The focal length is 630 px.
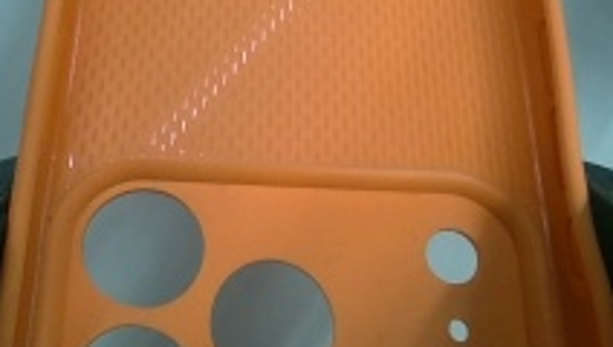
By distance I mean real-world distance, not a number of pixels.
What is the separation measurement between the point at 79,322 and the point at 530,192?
6.8 centimetres

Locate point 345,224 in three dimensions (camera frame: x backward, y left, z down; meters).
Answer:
(-0.091, -0.005, 0.007)

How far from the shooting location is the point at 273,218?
9.0 cm

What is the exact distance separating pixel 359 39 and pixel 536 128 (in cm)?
3.1

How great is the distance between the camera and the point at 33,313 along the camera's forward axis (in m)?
0.079

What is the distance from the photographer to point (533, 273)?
9.4cm

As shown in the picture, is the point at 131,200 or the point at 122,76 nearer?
the point at 122,76

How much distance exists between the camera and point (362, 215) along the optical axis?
92mm

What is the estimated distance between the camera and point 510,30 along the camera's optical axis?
0.365 ft

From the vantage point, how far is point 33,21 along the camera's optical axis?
0.166 metres

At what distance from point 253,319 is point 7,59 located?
0.096 metres

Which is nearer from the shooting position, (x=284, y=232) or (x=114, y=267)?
(x=284, y=232)

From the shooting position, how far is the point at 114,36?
9.6 cm

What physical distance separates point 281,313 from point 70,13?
0.311 feet

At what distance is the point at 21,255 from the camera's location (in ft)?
0.254

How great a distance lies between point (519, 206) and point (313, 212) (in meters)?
0.030

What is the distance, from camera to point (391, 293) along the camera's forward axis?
0.089 metres

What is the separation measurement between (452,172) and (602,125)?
0.120 meters

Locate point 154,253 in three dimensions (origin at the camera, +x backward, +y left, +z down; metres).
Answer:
(-0.157, 0.039, 0.020)

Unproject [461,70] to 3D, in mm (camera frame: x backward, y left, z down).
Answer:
(-105, -25, -17)
